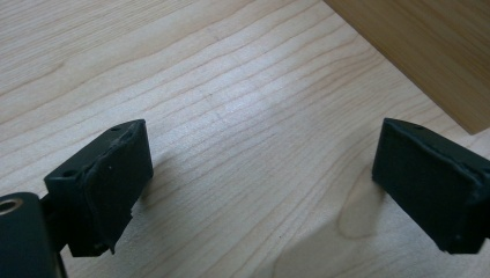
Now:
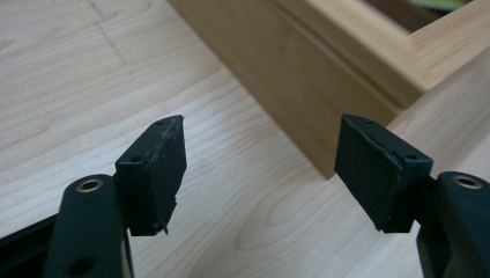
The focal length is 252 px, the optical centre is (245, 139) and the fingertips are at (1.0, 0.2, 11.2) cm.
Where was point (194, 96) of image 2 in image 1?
[256, 17]
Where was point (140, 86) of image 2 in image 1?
[180, 6]
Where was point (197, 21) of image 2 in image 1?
out of view
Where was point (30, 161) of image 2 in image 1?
[43, 108]
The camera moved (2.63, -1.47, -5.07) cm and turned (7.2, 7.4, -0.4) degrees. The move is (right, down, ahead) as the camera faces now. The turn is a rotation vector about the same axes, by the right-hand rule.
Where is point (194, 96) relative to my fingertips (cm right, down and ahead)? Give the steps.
Match in image 1: (256, 17)
Lens distortion: small
Without the rotation = (256, 17) rotated by (-7.2, -7.4, 0.4) degrees = (224, 54)
Parallax in y = 54 − 96 = -42 px
Pixels from centre = 54 − 139 = -85 px
Depth = (focal length × move down − pixels from centre × move ahead) ÷ parallax = (252 × (-1.47) − (-85) × (-5.07)) ÷ (-42) = (-370.44 − 430.95) ÷ (-42) = -801.39 ÷ (-42) = 19.1 cm
Right of the camera = (x − centre x) × depth ÷ focal length = (194 − 245) × 19.1 ÷ 252 = -3.9 cm
Down from the camera = (y − centre y) × depth ÷ focal length = (96 − 139) × 19.1 ÷ 252 = -3.3 cm
Offset = (right, down, depth) − fingertips = (-3.9, -3.3, 19.1) − (1.0, 0.2, 11.2) = (-4.9, -3.5, 7.9) cm
If I closed now, would that point be between the fingertips? no
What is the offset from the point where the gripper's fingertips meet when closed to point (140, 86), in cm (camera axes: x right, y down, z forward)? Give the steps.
Match in image 1: (180, 6)
Lens distortion: small
Without the rotation = (180, 6) rotated by (-7.2, -7.4, 0.4) degrees = (150, 39)
Parallax in y = 39 − 86 = -47 px
Pixels from centre = 39 − 139 = -100 px
Depth = (focal length × move down − pixels from centre × move ahead) ÷ parallax = (252 × (-1.47) − (-100) × (-5.07)) ÷ (-47) = (-370.44 − 507) ÷ (-47) = -877.44 ÷ (-47) = 18.7 cm
Right of the camera = (x − centre x) × depth ÷ focal length = (140 − 245) × 18.7 ÷ 252 = -7.8 cm
Down from the camera = (y − centre y) × depth ÷ focal length = (86 − 139) × 18.7 ÷ 252 = -3.9 cm
Offset = (right, down, depth) − fingertips = (-7.8, -3.9, 18.7) − (1.0, 0.2, 11.2) = (-8.8, -4.1, 7.5) cm
If I closed now, would that point be between the fingertips? no
